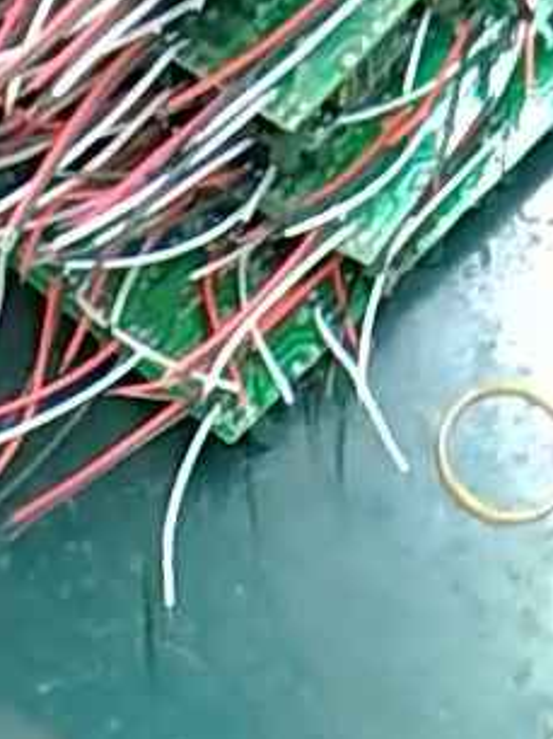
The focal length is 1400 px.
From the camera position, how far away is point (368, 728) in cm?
25.4

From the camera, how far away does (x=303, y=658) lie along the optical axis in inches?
10.22

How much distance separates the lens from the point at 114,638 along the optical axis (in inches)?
10.41

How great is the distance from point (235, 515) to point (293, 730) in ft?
0.15

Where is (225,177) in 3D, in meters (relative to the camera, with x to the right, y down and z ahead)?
(-0.009, -0.034, 0.264)

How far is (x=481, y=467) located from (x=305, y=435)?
36mm

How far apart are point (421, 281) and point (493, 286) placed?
0.01m

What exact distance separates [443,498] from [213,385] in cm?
5.2

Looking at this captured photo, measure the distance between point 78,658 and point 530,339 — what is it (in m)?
0.11

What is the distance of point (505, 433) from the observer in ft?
0.92

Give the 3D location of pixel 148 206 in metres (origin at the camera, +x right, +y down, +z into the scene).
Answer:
(-0.023, -0.029, 0.267)

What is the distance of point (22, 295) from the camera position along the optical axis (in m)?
0.28

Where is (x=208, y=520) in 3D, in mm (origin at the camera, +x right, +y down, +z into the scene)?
(-13, 30, 275)

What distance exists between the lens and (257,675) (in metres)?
0.26

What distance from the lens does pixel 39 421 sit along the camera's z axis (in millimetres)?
268

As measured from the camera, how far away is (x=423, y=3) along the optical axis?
263 mm

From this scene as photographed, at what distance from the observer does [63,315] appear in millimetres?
282
